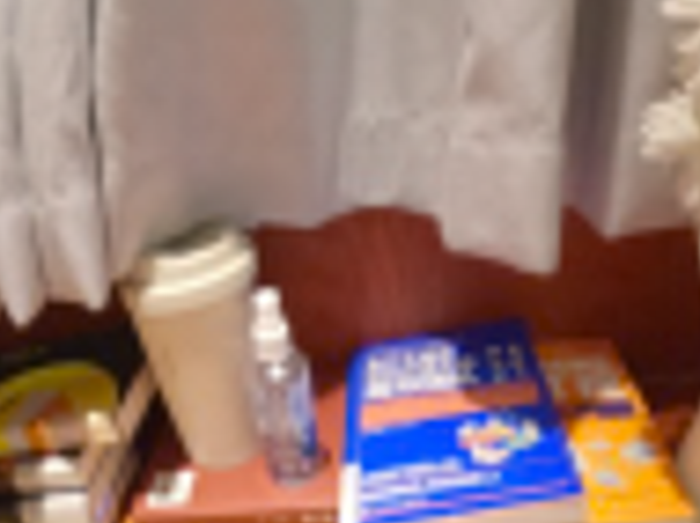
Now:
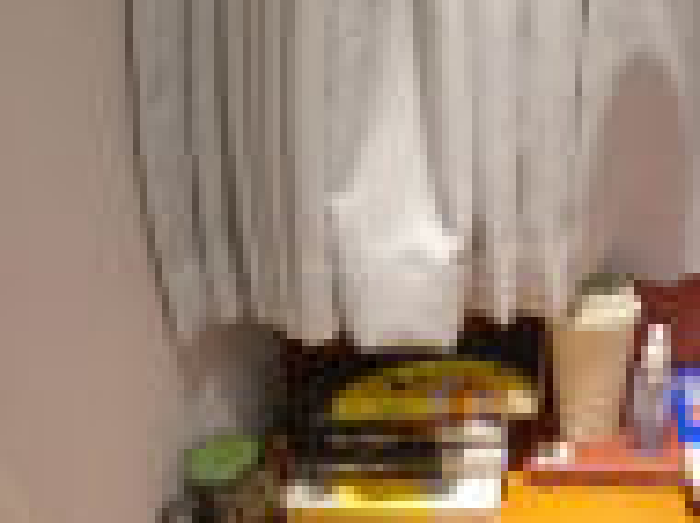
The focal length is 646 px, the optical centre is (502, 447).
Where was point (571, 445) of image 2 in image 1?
[194, 476]
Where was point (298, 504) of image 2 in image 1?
out of view
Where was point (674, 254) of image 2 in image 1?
[311, 180]
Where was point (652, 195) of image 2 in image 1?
[254, 91]
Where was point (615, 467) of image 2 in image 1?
[246, 507]
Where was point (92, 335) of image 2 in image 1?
out of view
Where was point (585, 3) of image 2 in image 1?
out of view
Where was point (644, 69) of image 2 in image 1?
out of view
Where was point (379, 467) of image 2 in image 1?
out of view
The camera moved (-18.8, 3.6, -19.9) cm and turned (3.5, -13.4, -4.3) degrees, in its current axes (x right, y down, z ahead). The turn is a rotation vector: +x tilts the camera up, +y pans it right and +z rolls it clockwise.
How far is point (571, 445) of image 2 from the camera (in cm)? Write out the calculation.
Same point in image 1: (194, 476)
Lens distortion: too large to triangulate
Depth by eye ~ 66.5 cm
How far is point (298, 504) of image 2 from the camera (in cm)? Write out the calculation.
Same point in image 1: out of view, so can't triangulate
Depth by eye ~ 62.4 cm
